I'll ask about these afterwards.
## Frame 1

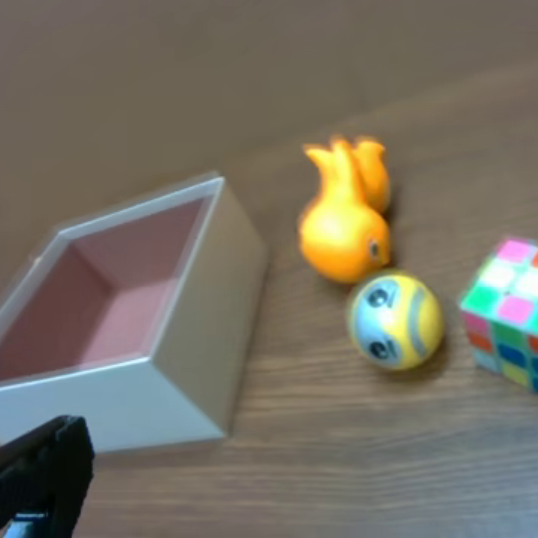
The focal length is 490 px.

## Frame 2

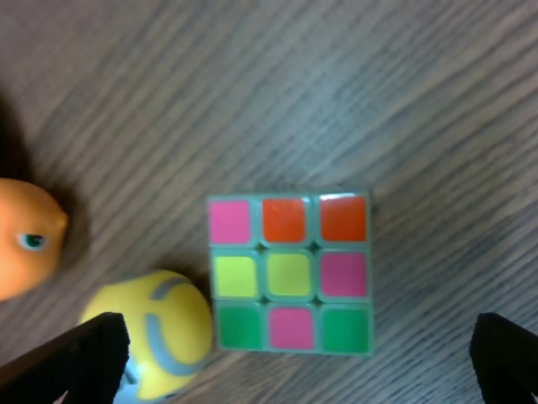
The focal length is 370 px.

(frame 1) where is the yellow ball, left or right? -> right
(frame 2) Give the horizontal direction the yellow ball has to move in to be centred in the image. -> right
